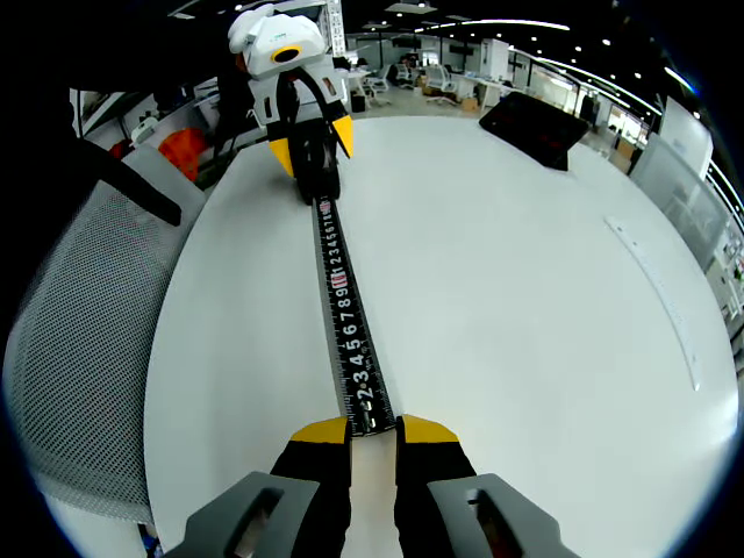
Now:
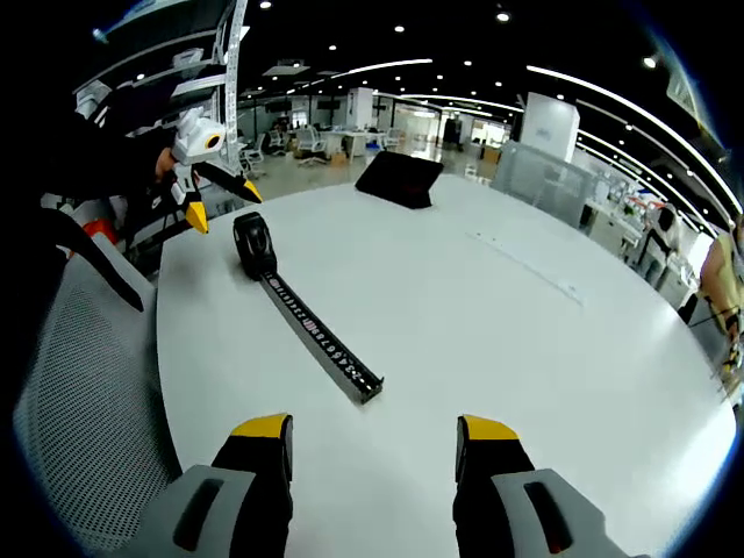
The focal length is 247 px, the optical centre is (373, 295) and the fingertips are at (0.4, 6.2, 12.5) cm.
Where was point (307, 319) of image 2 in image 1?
[340, 268]
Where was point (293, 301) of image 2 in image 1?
[334, 237]
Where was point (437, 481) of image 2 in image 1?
out of view
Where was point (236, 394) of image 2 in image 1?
[224, 355]
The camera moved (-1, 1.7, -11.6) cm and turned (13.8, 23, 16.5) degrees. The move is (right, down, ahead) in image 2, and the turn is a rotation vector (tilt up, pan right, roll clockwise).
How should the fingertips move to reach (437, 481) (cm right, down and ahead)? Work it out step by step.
In image 1: out of view, so can't triangulate
Depth: about 14.8 cm
Right of the camera: about 5.0 cm
Down from the camera: about 14.5 cm
Offset = (right, down, depth) - fingertips = (5.0, 14.5, 14.8) - (0.4, 6.2, 12.5) = (4.6, 8.3, 2.3) cm
If I closed now, would that point be between the fingertips? no
